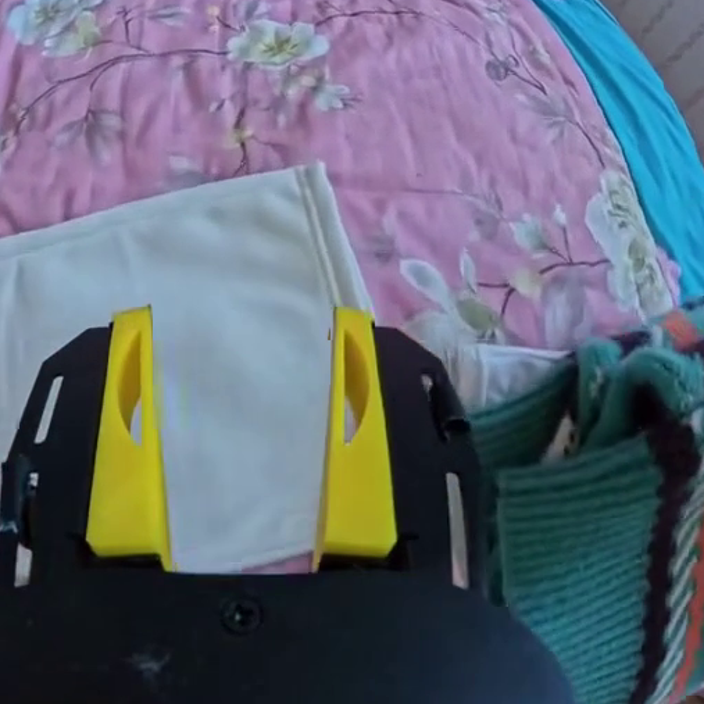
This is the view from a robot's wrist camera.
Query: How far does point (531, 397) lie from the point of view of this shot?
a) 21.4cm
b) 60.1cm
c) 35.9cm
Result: a
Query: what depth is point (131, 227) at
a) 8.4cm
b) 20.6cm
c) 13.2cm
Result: b
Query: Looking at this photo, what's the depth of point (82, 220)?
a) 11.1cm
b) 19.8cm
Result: b
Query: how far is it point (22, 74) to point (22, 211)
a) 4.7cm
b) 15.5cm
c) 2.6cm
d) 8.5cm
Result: b
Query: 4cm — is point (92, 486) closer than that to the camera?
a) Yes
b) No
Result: b
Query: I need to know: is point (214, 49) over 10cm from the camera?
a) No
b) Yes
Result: b
